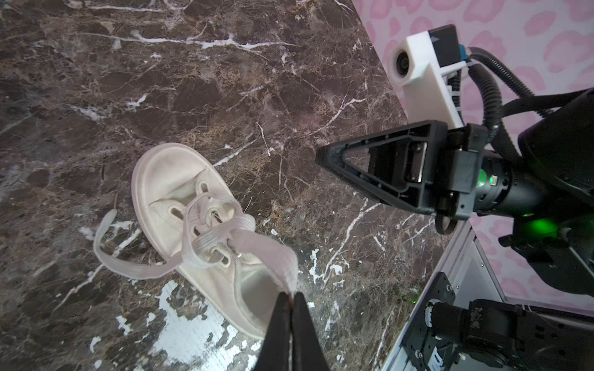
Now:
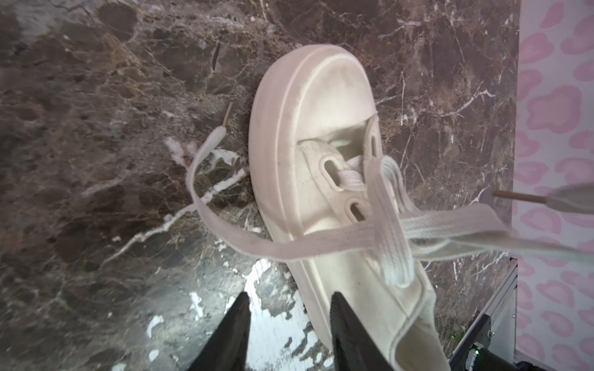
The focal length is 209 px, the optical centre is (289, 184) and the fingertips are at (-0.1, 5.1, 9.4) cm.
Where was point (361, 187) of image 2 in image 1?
[195, 217]
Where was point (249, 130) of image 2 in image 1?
[133, 205]
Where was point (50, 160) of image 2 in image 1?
[12, 262]
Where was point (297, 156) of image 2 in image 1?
[151, 213]
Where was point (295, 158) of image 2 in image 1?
[150, 214]
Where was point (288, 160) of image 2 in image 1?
[146, 217]
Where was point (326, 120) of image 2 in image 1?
[162, 188]
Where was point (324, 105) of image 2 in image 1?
[157, 181]
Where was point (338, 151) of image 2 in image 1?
[177, 201]
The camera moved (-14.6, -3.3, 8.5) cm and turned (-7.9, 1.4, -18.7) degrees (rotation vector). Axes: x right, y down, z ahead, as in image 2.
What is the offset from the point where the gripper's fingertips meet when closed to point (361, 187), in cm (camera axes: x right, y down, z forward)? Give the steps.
Same point in image 1: (195, 217)
Lens distortion: small
Without the rotation = (195, 217) rotated by (7.9, -1.4, 18.7) degrees = (188, 156)
Shift in x = 188 − 361 = -173 px
Pixels from centre = 188 − 289 = -101 px
Depth = (focal length × move right − pixels from centre × move ahead) ÷ shift = (209 × (-14.6) − (-101) × 8.5) ÷ (-173) = (-3051.4 − (-858.5)) ÷ (-173) = -2192.9 ÷ (-173) = 12.7 cm
Right of the camera = (x − centre x) × depth ÷ focal length = (361 − 289) × 12.7 ÷ 209 = 4.4 cm
Down from the camera = (y − centre y) × depth ÷ focal length = (187 − 184) × 12.7 ÷ 209 = 0.2 cm
Offset = (right, down, depth) − fingertips = (4.4, 0.2, 12.7) − (-0.1, 5.1, 9.4) = (4.5, -4.9, 3.3) cm
Is that point where the fingertips would close? no
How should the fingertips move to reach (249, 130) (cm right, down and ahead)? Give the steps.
Same point in image 1: (133, 205)
Lens distortion: small
Without the rotation = (133, 205) rotated by (7.9, -1.4, 18.7) degrees = (129, 123)
Shift in x = 129 − 249 = -120 px
Pixels from centre = 129 − 289 = -160 px
Depth = (focal length × move right − pixels from centre × move ahead) ÷ shift = (209 × (-14.6) − (-160) × 8.5) ÷ (-120) = (-3051.4 − (-1360)) ÷ (-120) = -1691.4 ÷ (-120) = 14.1 cm
Right of the camera ≈ -2.6 cm
Down from the camera ≈ -3.5 cm
Offset = (right, down, depth) − fingertips = (-2.6, -3.5, 14.1) − (-0.1, 5.1, 9.4) = (-2.5, -8.6, 4.7) cm
Is that point where the fingertips would close? no
